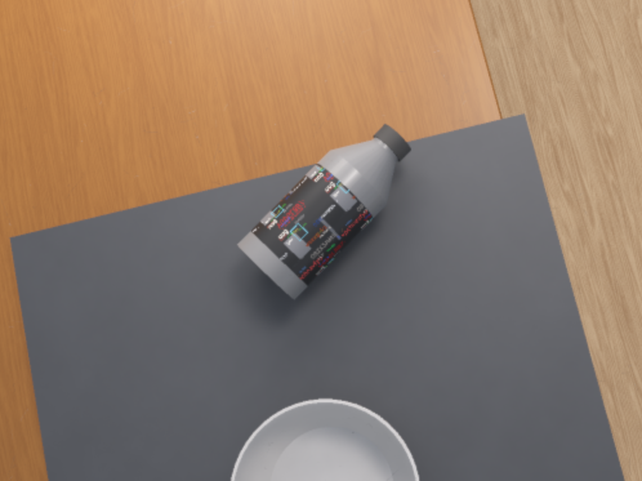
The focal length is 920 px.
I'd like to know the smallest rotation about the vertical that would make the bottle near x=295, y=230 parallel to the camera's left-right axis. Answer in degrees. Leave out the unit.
45

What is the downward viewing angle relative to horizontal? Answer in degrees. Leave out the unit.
78

